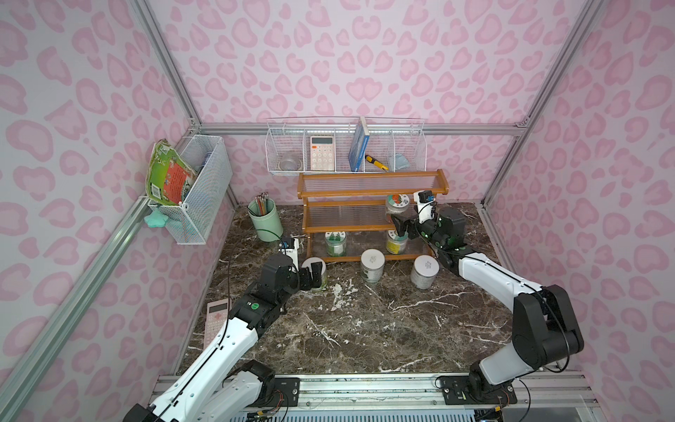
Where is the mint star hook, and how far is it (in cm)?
(156, 219), 63.7 cm
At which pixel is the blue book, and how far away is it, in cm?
(357, 148), 90.5 cm
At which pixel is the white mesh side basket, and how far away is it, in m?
(189, 222), 0.740 m
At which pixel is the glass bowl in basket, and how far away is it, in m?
(287, 164), 0.980 m
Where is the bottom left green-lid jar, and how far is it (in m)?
(335, 241), 0.972 m
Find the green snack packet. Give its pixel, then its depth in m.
(169, 176), 0.752 m
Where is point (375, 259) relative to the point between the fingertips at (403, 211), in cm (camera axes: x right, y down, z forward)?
-8.7, 16.3, 5.0
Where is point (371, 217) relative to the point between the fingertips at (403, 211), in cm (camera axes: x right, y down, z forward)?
-8.2, 1.2, 25.6
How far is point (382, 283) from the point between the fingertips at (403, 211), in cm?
28.5
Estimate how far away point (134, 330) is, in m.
0.706
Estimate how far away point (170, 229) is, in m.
0.768
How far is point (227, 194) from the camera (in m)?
1.195
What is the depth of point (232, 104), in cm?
91.9
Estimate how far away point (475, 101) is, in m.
0.919
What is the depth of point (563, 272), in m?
0.843
